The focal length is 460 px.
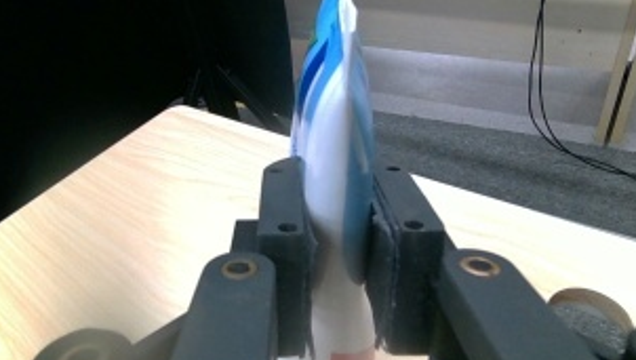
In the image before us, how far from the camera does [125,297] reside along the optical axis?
397mm

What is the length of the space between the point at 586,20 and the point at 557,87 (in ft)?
0.755

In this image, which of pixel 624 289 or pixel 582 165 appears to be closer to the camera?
pixel 624 289

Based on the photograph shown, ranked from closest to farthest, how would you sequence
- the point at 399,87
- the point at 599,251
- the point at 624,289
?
the point at 624,289 < the point at 599,251 < the point at 399,87

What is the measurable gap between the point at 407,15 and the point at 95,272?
4.363ft

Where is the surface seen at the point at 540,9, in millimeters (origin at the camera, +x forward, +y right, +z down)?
(1270, 604, -467)

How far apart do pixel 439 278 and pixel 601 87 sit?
1.527 m

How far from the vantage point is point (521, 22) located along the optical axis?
1320 millimetres

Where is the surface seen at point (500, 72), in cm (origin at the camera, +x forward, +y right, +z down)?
(148.0, 57.6, -34.3)

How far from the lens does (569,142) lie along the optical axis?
147.7 centimetres

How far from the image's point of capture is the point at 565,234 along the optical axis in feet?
1.248

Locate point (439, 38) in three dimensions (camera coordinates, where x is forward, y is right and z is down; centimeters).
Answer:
(148.7, 38.8, -45.6)

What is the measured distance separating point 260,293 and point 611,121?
1589mm

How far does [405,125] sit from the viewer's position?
1.694 metres

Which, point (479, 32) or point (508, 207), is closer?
point (508, 207)

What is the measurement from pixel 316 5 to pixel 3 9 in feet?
3.256

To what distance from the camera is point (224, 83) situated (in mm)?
1615

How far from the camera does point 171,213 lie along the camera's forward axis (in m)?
0.475

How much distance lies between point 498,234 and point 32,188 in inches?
48.42

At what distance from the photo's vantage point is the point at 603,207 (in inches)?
49.61

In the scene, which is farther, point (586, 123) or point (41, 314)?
point (586, 123)

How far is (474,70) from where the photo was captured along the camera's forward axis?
5.031 ft

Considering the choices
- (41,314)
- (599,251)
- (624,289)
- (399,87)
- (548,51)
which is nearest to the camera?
(624,289)
